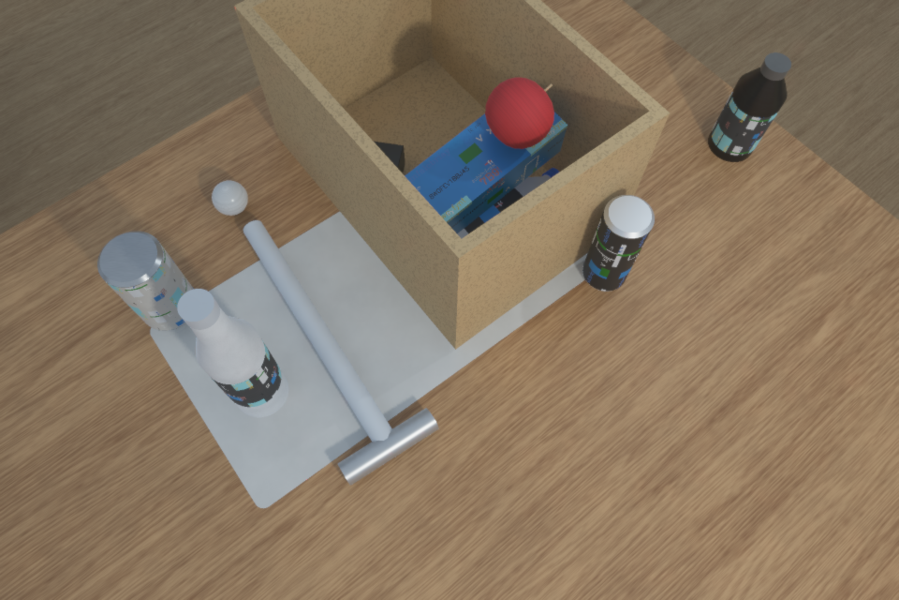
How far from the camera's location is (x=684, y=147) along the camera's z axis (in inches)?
36.81

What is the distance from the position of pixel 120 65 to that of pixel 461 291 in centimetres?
157.9

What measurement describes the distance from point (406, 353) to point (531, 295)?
16.4cm

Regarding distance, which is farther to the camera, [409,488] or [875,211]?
[875,211]

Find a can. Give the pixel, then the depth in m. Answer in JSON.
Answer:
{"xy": [144, 277], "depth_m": 0.714}

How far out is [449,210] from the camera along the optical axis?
745 mm

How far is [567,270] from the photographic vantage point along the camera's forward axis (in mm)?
855

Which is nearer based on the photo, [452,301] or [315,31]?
[452,301]

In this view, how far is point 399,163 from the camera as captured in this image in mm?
872

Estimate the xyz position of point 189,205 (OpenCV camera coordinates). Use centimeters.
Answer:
(-32.9, -11.9, 89.2)

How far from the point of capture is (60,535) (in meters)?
0.723

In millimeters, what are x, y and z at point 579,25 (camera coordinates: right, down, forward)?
(189, -400, 1027)

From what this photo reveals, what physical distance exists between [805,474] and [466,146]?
50.6cm

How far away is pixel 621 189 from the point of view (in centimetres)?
76.3

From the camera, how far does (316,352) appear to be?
808 millimetres

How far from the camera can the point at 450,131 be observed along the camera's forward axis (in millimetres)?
940

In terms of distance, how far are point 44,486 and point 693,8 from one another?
1.909 meters

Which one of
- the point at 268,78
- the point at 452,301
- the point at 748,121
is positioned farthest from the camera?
the point at 748,121
